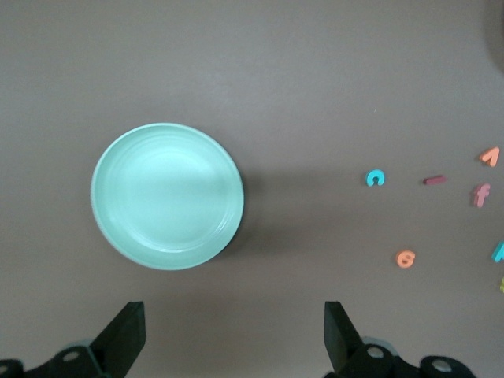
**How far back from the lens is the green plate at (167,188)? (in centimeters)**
Depth: 41.7 centimeters.

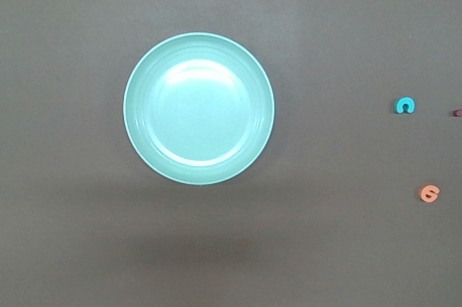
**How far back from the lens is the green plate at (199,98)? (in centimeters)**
Depth: 52.9 centimeters.

